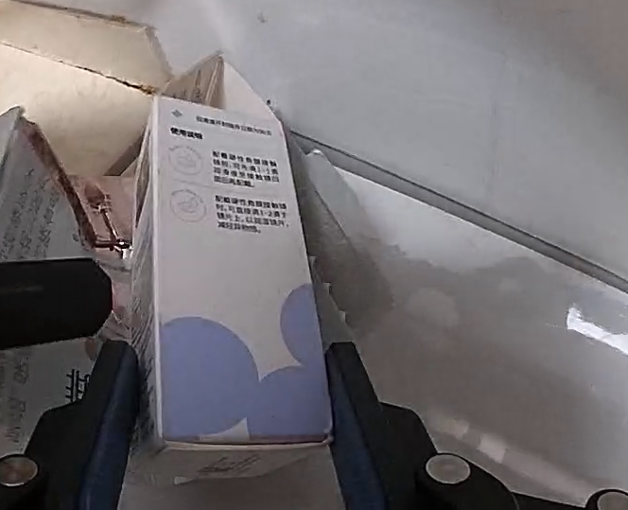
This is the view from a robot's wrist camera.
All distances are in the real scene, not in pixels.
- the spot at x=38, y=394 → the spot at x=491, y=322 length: 13.4 cm
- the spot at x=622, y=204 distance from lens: 14.7 cm
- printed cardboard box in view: 1
